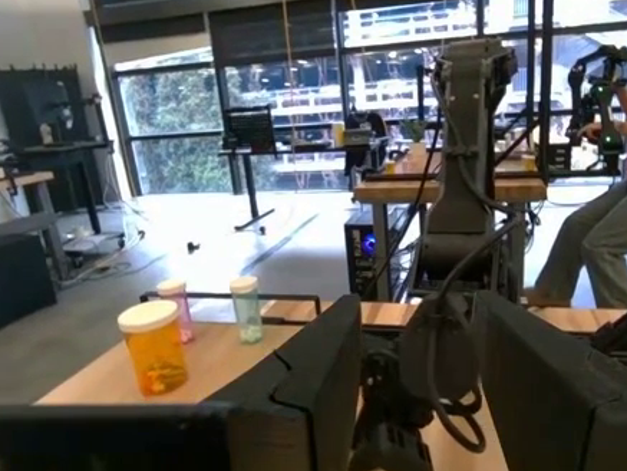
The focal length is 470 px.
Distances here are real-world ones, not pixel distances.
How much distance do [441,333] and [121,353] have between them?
31.5 centimetres

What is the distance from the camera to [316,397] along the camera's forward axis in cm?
6.3

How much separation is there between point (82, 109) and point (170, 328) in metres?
4.469

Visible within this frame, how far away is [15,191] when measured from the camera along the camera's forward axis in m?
3.400

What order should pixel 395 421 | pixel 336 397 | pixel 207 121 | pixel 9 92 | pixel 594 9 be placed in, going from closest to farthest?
pixel 336 397 < pixel 395 421 < pixel 594 9 < pixel 9 92 < pixel 207 121

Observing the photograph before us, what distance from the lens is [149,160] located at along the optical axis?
17.154 feet

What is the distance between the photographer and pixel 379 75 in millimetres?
4299

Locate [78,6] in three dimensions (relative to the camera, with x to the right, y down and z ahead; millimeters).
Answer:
(-2357, -2321, 4988)

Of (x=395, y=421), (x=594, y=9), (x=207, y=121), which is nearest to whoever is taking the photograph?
(x=395, y=421)

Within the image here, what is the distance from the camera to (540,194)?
1626 millimetres

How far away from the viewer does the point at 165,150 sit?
513.7 cm

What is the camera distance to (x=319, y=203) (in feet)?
15.653

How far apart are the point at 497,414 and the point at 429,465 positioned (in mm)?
327

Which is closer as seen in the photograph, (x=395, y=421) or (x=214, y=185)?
(x=395, y=421)

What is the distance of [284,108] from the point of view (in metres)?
4.642

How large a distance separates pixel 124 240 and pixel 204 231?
2.164 ft

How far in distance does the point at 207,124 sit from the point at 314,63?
129.0cm

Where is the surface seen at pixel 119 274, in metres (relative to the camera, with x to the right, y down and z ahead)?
(-1.417, 0.291, 3.641)

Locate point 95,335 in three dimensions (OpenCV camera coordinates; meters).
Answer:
(-1.202, 0.556, 2.754)

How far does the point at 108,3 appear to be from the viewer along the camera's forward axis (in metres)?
4.855

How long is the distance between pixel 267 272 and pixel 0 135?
2.873m

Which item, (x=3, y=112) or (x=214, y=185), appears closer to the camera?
(x=3, y=112)
